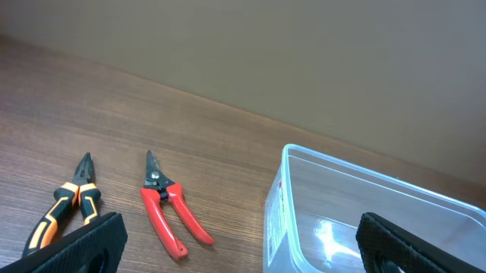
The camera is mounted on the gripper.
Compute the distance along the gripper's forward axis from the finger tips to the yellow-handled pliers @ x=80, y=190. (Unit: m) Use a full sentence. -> The yellow-handled pliers @ x=80, y=190 lies ahead of the gripper tips, along the gripper axis, by 0.138 m.
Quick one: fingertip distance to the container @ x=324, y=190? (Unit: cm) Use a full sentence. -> The container @ x=324, y=190 sits 28.3 cm from the gripper's fingertips.
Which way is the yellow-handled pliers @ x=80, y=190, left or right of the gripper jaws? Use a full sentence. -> With the gripper as reference, the yellow-handled pliers @ x=80, y=190 sits to the left.
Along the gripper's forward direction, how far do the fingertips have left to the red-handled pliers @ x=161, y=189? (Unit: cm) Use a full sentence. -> Measured along the approach axis, the fingertips are short of the red-handled pliers @ x=161, y=189 by 17.7 cm.
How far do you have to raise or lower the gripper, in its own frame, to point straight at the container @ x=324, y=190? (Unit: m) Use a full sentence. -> The gripper's vertical error to the container @ x=324, y=190, expressed in its own frame, is 0.150 m down.
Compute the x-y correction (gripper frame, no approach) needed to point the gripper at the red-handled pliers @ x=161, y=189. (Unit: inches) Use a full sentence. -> The alignment correction needed for the red-handled pliers @ x=161, y=189 in the tool frame is 4.0 in to the left and 4.8 in down.
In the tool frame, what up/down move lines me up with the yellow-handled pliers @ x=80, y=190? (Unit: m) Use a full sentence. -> For the arm to point straight at the yellow-handled pliers @ x=80, y=190, its up/down shift in the gripper's frame is 0.094 m down.
